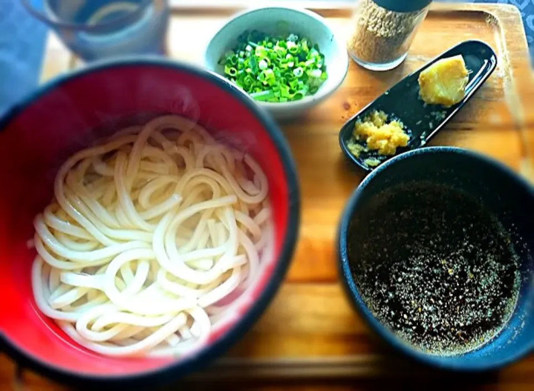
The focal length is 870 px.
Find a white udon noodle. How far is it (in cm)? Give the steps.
Pixel: (152, 240)
Edges: (60, 325), (242, 153)
Size in the image = √((242 - 60)² + (325 - 153)²) = 250 px
True size ≈ 15.7 cm
Depth = focal length × true size / size in the image = 870 × 15.7 / 250 = 54.6 cm
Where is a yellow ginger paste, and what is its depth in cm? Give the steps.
Pixel: (377, 136)
Edges: (348, 143), (405, 133)
Size in the image = √((405 - 348)² + (143 - 133)²) = 58 px
True size ≈ 4.0 cm
Depth = focal length × true size / size in the image = 870 × 4.0 / 58 = 60.0 cm
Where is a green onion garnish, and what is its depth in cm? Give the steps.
Pixel: (275, 67)
Edges: (219, 60), (326, 73)
Size in the image = √((326 - 219)² + (73 - 60)²) = 108 px
True size ≈ 7.7 cm
Depth = focal length × true size / size in the image = 870 × 7.7 / 108 = 62.0 cm
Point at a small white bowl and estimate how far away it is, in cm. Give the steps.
Pixel: (294, 26)
Edges: (222, 28), (346, 71)
Size in the image = √((346 - 222)² + (71 - 28)²) = 131 px
True size ≈ 9.5 cm
Depth = focal length × true size / size in the image = 870 × 9.5 / 131 = 63.1 cm
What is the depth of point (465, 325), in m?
0.560
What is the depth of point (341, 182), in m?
0.599
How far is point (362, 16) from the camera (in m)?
0.625
